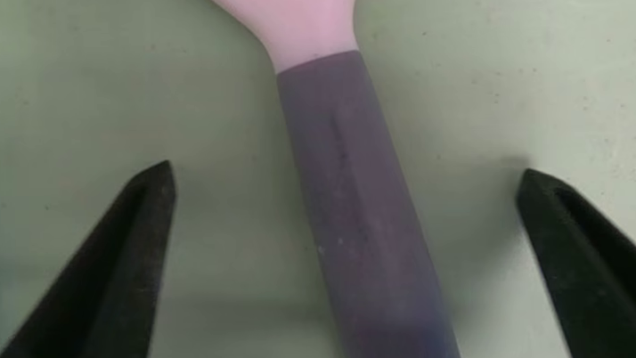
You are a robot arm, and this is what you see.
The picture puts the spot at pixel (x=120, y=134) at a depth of 12.7 cm.
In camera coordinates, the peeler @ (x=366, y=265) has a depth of 11.4 cm.
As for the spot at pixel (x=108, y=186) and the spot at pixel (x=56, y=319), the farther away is the spot at pixel (x=108, y=186).
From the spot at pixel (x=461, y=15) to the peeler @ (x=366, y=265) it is 5.7 cm.
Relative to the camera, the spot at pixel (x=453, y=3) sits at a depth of 12.3 cm.
